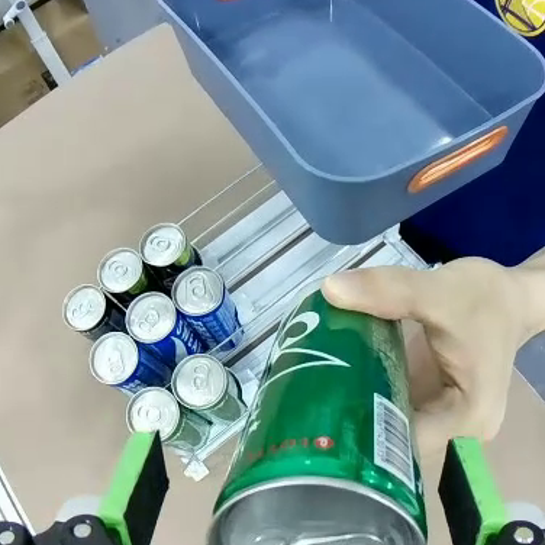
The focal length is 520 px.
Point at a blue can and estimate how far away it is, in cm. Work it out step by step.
Location: (158, 328)
Opposite edges: (142, 344), (181, 316)
Size in pixels = √((181 − 142)² + (344 − 316)²) = 48 px
Real size ≈ 4.6 cm
Distance from the camera = focal length × real size / size in pixels = 520 × 4.6 / 48 = 49.8 cm
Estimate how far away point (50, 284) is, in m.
0.676
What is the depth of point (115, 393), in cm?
61.5
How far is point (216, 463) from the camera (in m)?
0.575
